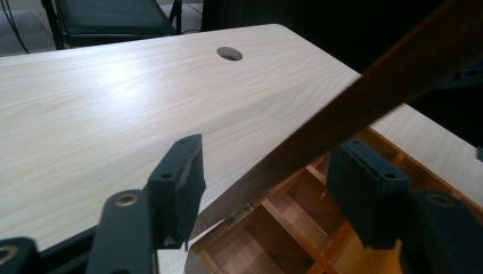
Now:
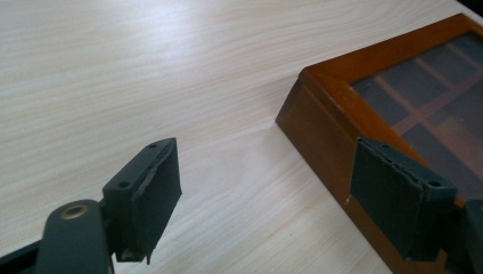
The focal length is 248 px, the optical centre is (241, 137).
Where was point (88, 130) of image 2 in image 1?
out of view
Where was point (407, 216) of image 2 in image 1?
on the gripper
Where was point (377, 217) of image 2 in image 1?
on the gripper
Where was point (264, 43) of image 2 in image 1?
hidden
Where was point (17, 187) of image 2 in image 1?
out of view
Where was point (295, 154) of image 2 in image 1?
out of view
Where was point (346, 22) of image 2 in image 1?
[267, 118]
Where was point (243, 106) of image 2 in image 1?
hidden
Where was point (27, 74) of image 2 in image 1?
out of view
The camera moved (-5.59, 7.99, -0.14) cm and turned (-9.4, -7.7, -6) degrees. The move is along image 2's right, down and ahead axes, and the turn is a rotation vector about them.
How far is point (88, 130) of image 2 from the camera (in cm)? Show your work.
Match in image 1: out of view, so can't triangulate
Depth by eye ≈ 17.6 cm
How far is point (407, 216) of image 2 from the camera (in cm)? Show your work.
Match in image 1: it moves with the camera, so can't triangulate
Depth by eye ≈ 7.0 cm
